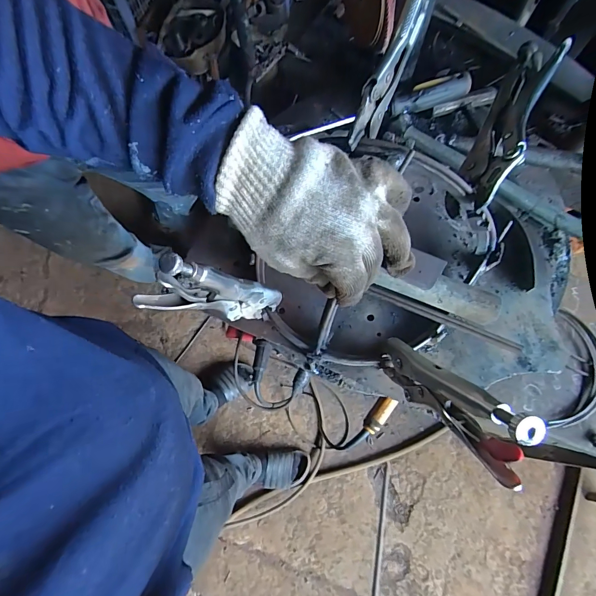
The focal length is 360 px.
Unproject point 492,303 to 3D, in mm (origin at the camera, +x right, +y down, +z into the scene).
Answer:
(188, 5, 352)

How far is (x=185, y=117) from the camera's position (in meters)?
0.210

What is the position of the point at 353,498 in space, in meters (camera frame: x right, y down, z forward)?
(0.165, 0.602, 1.091)

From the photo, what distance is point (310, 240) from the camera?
24.0 cm

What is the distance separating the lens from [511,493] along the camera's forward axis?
3.685 feet

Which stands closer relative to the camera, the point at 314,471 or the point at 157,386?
the point at 157,386

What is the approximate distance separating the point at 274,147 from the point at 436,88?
338 mm

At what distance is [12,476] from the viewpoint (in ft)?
0.602

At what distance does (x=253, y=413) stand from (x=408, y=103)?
0.978m

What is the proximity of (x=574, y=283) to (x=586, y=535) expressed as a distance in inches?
33.96

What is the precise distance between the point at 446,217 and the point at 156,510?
411 millimetres

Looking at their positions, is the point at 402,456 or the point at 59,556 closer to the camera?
the point at 59,556

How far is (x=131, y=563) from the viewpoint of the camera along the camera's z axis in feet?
0.763

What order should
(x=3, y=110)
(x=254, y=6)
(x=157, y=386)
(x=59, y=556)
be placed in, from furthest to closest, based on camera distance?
1. (x=254, y=6)
2. (x=157, y=386)
3. (x=3, y=110)
4. (x=59, y=556)

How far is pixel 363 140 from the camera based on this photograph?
32.8 cm

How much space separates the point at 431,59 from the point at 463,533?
1.208 meters

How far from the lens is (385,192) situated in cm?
27.6

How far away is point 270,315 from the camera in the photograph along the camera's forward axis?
1.258ft

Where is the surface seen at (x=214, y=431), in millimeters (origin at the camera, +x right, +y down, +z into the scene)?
(-264, 423, 1157)

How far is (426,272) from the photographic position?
1.024 feet

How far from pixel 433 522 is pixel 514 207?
1014 mm

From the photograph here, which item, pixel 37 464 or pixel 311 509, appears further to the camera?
pixel 311 509

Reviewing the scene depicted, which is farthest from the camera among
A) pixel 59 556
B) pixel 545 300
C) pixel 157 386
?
pixel 545 300
